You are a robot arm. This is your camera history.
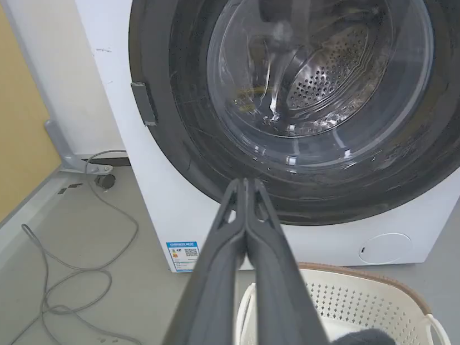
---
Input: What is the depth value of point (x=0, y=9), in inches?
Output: 31.8 inches
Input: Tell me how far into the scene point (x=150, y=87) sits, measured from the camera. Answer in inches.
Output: 15.0 inches
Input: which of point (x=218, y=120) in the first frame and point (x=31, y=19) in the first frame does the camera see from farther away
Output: point (x=31, y=19) in the first frame
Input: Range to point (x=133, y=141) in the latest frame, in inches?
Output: 18.3 inches
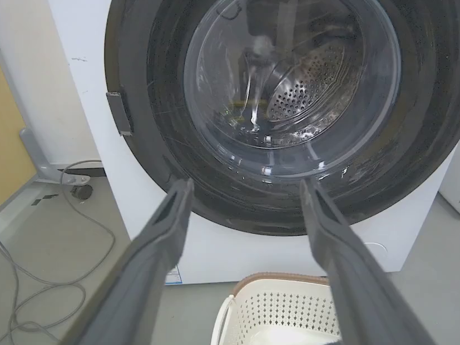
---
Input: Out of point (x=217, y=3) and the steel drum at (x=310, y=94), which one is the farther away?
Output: the steel drum at (x=310, y=94)
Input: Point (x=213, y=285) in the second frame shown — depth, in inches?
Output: 26.9 inches
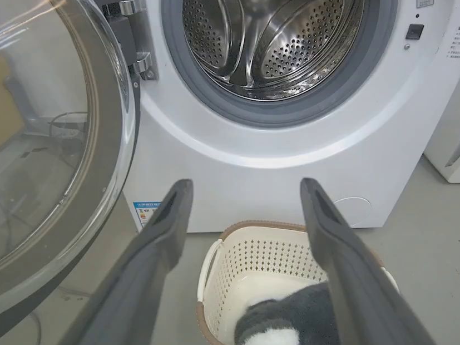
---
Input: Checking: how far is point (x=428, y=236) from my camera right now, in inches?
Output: 26.6 inches
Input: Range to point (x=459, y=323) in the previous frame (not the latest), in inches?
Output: 21.4 inches
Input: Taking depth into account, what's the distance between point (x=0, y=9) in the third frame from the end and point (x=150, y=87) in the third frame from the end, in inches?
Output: 31.4 inches
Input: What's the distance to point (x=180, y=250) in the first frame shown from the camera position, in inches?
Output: 24.8 inches
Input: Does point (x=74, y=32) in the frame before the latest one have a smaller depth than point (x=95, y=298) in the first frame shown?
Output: yes
